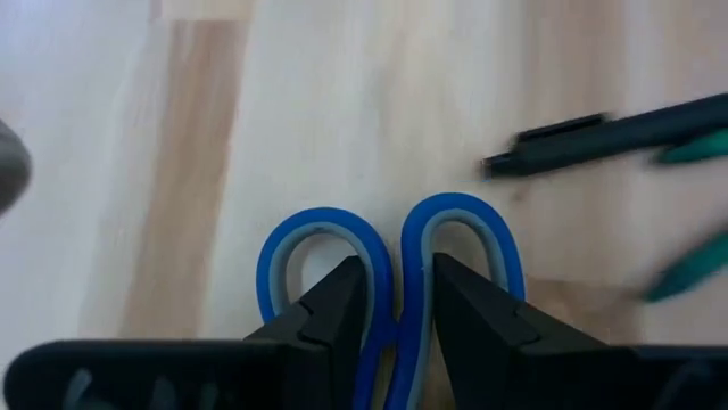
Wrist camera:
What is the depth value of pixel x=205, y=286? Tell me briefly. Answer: Estimated at 0.119 metres.
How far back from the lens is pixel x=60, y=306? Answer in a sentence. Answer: Pixel x=60, y=306 sits about 0.123 metres away.
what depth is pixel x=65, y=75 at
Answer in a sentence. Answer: Pixel x=65, y=75 sits about 0.139 metres away.
